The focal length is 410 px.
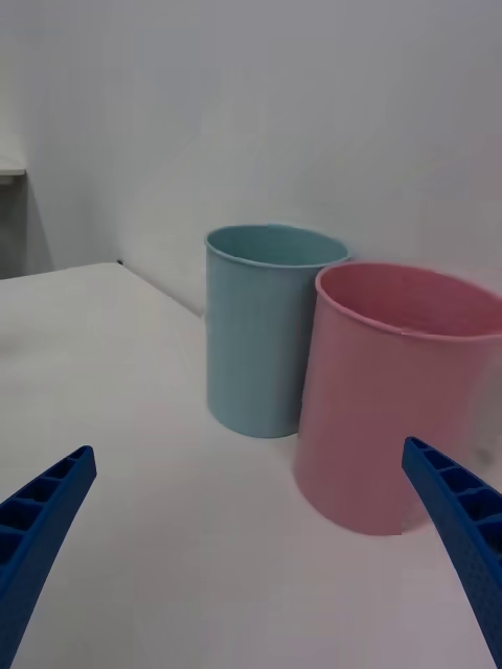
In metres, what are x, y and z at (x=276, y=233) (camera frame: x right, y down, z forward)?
(0.039, -0.135, 0.533)

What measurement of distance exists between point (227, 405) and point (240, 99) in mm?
422

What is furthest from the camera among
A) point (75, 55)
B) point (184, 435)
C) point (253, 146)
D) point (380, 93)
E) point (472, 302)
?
point (75, 55)

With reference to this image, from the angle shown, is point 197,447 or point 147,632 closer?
point 147,632

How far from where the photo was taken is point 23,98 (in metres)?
1.288

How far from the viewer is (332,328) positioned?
0.339 metres

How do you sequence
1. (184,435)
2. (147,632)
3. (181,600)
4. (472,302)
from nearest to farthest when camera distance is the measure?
1. (147,632)
2. (181,600)
3. (472,302)
4. (184,435)

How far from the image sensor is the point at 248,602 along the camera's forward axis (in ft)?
1.093

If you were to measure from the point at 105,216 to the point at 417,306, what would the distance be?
86.0 centimetres

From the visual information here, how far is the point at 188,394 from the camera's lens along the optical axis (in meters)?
0.575

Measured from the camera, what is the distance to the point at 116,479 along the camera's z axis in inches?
17.10

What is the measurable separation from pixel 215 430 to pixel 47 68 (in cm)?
112.6

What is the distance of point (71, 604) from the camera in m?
0.321

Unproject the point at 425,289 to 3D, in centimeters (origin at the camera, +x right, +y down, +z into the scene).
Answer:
(18.3, -5.0, 42.0)

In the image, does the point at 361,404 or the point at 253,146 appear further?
the point at 253,146

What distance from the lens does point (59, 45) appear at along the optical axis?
0.990m

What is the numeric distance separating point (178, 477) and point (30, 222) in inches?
59.98

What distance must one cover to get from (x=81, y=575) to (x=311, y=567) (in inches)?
7.80

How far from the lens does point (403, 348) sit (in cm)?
29.9

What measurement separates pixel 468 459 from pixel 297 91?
47.3cm

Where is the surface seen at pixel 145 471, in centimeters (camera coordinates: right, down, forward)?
(-11.0, 14.6, 44.6)

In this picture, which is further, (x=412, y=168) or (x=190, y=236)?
(x=190, y=236)

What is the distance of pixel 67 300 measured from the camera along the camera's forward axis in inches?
31.89
